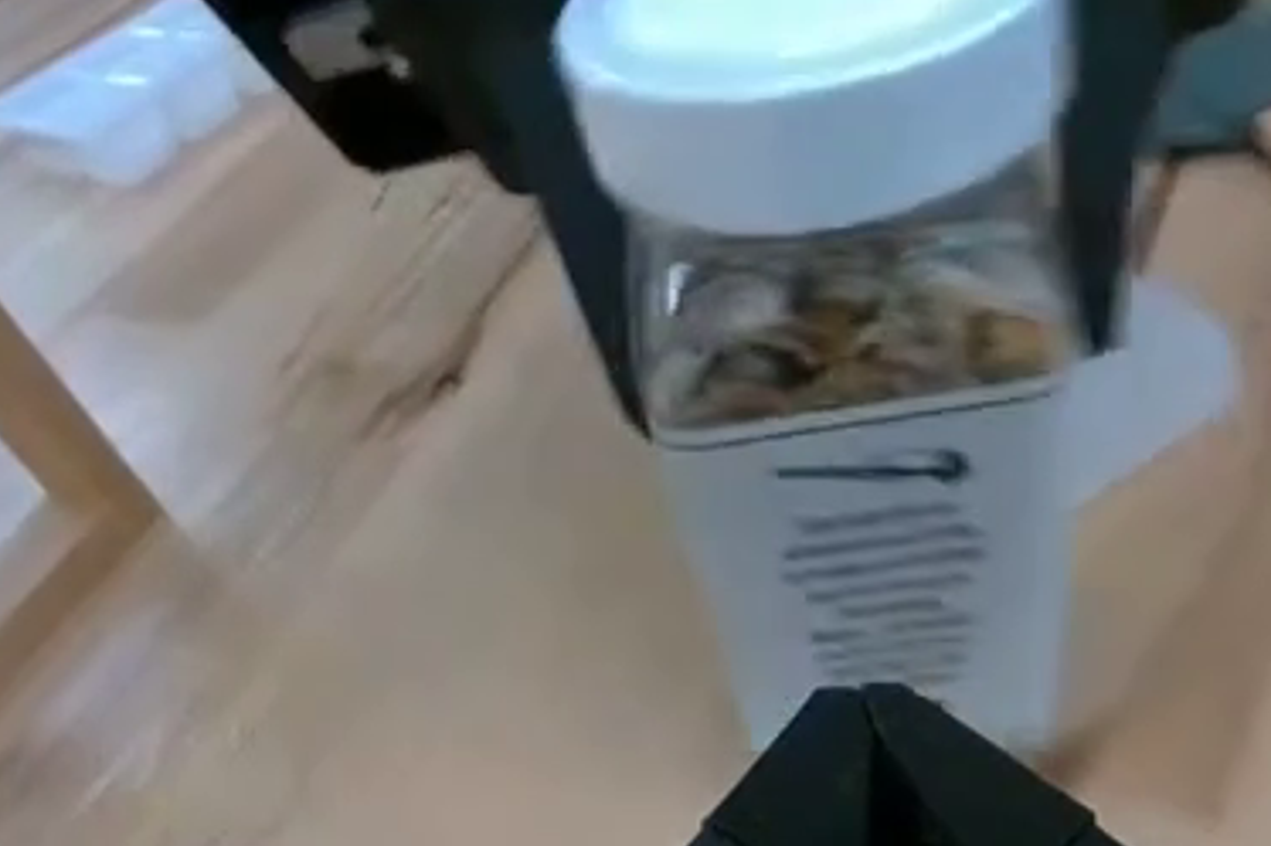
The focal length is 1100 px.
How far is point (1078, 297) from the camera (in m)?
0.123
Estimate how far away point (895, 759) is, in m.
0.086
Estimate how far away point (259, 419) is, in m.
0.251
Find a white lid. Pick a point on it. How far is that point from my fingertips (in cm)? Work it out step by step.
Where the fingertips would meet: at (836, 751), depth: about 11.0 cm
White lid: at (810, 73), depth: about 8.3 cm
Forward = object depth - fingertip depth = 8.3 - 11.0 = -2.7 cm
Right of the fingertips: about -0.4 cm
Down from the fingertips: about -5.6 cm
Total distance = sqrt(forward^2 + right^2 + down^2) = sqrt((-2.7)^2 + (-0.4)^2 + (-5.6)^2) = 6.2 cm
